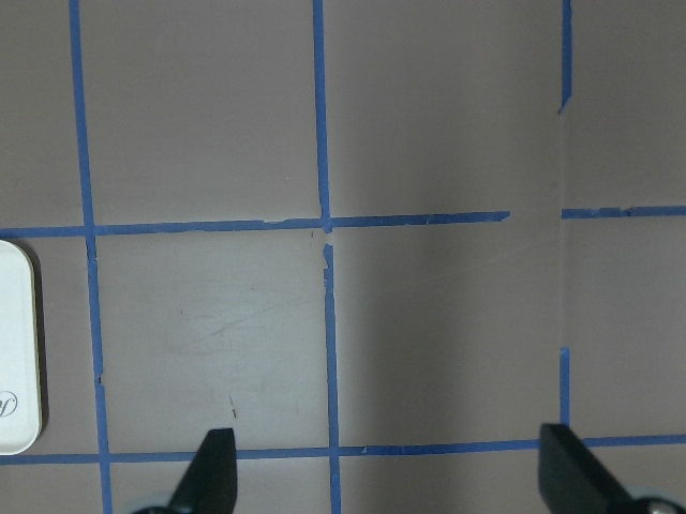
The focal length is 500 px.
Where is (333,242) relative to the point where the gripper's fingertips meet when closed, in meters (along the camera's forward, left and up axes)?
(0.344, 0.025, 0.074)

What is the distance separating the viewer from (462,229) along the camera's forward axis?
0.503m

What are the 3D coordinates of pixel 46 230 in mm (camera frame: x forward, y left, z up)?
(503, 303, 29)

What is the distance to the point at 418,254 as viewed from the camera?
505mm

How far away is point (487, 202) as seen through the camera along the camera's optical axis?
50.1cm

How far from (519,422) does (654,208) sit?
258mm

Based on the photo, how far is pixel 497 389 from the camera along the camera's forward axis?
1.692 feet

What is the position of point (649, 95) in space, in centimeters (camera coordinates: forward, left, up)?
(49.3, -30.1, 16.3)

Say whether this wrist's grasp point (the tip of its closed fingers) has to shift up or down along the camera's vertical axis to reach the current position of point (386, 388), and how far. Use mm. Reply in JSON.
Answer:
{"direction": "down", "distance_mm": 77}

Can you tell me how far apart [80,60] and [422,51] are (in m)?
0.337

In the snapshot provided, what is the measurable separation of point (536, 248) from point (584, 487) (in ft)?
1.362

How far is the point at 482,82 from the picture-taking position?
1.612 ft

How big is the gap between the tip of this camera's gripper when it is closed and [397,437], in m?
0.384

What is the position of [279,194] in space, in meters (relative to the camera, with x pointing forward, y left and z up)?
(0.500, 0.067, 0.065)

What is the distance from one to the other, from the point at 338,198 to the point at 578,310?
0.271m

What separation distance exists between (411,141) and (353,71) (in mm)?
90

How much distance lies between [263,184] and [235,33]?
0.149 m

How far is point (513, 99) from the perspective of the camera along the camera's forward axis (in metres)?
0.493

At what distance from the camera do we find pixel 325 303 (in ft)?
1.670

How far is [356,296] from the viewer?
508 millimetres

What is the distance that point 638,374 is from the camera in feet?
1.689

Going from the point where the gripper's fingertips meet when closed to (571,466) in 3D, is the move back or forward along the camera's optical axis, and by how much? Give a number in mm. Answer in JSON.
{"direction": "back", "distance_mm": 36}
